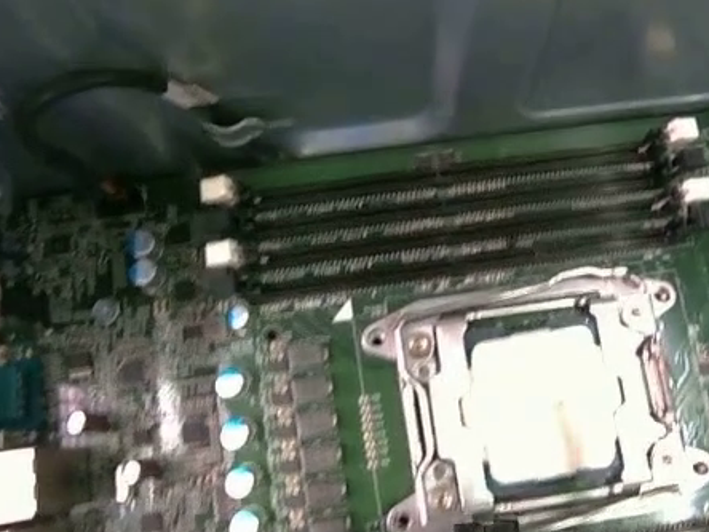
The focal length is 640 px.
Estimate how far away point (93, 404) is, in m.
0.190
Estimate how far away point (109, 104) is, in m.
0.160
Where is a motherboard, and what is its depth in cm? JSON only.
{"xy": [657, 342], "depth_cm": 20.0}
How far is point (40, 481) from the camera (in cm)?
16.1
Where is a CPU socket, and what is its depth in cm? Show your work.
Location: (538, 412)
Endpoints: (507, 289), (553, 509)
Apparent size = sqrt((553 - 507)^2 + (509 - 289)^2) = 225 px
True size: about 6.9 cm
Depth = focal length * true size / apparent size = 640 * 6.9 / 225 = 19.6 cm
